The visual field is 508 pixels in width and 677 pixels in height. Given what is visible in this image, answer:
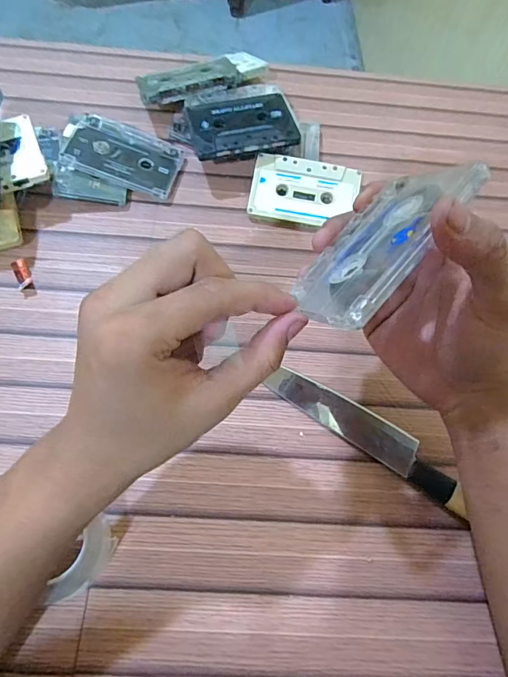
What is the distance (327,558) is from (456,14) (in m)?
1.33

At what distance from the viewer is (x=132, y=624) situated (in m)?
0.26

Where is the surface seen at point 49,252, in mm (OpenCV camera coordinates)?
(-178, -75, 381)

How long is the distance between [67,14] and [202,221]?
211.4 centimetres

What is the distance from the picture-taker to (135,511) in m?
0.29

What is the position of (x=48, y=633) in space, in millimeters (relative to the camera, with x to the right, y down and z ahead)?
(-122, 174, 258)

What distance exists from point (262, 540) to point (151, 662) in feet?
0.30

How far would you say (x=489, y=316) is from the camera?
0.21 meters

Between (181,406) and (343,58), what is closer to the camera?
(181,406)

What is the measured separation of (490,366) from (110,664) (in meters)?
0.27

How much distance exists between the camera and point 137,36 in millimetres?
1801

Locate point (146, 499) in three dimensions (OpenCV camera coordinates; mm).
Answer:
(-72, 108, 294)

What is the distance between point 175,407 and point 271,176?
0.940 feet

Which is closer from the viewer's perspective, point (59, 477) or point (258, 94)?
point (59, 477)

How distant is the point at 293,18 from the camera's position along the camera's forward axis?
1993mm

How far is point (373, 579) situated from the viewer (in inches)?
11.11

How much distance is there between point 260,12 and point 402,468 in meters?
2.29

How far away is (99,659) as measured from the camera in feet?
0.83

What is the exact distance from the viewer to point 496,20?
908 mm

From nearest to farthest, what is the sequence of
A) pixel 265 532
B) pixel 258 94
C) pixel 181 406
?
pixel 181 406, pixel 265 532, pixel 258 94

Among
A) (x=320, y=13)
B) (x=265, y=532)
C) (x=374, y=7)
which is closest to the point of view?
(x=265, y=532)

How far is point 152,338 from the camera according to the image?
177 millimetres

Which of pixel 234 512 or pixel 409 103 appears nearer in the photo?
pixel 234 512
